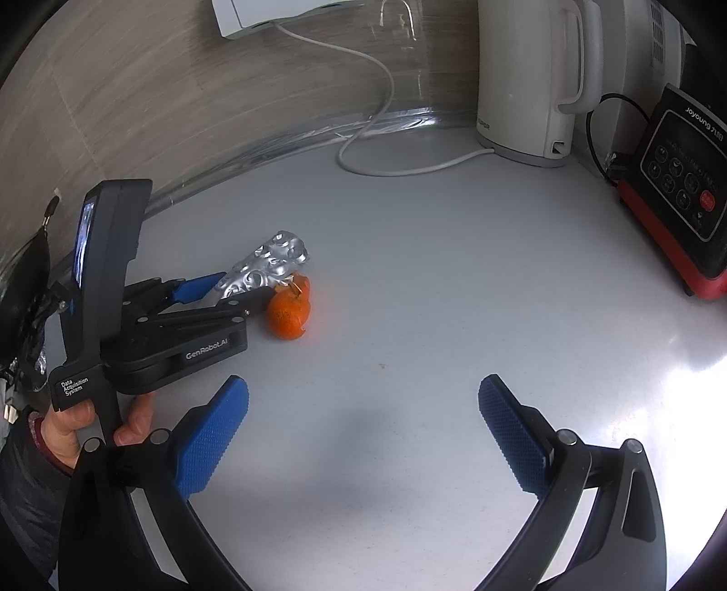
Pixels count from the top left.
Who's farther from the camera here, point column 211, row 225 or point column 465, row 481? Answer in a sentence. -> Point column 211, row 225 is further away.
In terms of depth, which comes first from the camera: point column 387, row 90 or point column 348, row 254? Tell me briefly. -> Closer: point column 348, row 254
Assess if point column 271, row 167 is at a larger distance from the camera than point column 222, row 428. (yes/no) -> Yes.
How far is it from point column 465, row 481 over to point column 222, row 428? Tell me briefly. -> approx 126 mm
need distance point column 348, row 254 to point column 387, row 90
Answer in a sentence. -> The distance is about 299 mm.
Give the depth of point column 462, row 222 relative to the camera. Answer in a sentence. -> The camera is 237 mm from point column 462, row 222.
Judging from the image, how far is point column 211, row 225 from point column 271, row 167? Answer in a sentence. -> They're about 137 mm apart.
